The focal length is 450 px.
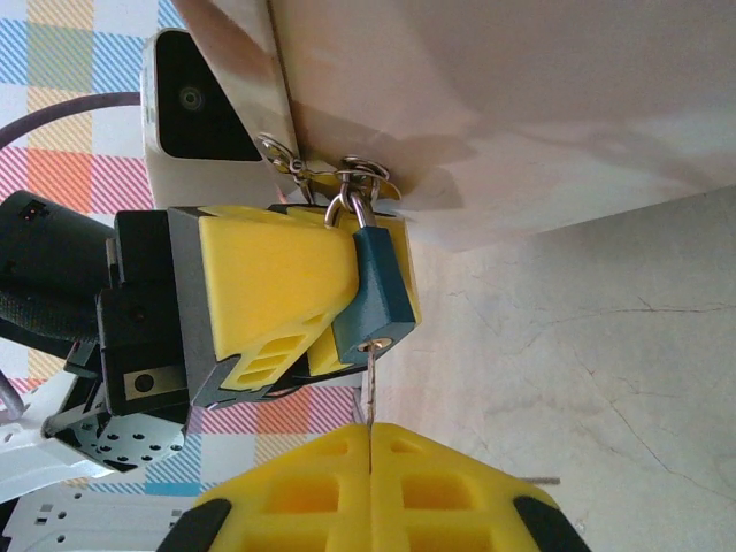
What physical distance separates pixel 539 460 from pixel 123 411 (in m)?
0.178

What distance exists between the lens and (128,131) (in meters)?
0.672

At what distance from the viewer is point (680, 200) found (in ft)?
0.467

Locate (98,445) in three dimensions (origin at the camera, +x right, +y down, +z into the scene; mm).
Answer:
(-145, 92, 246)

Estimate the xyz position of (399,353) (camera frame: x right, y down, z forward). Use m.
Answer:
(0.039, 0.080, 0.479)

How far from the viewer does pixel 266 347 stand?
0.351ft

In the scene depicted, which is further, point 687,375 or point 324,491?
point 687,375

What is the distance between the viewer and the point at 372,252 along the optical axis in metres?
0.095

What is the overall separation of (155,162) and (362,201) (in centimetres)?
9.0

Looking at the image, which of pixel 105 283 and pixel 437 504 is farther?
pixel 105 283

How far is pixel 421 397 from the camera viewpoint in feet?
1.299

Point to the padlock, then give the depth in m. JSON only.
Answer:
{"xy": [377, 288], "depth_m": 0.093}

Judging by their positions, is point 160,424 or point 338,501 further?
point 160,424

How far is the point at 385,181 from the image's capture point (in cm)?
11.3

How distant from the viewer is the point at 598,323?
177mm

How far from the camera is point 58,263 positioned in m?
0.191

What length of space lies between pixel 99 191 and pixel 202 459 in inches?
17.99

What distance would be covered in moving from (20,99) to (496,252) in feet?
2.390

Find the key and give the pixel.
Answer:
[370,385]
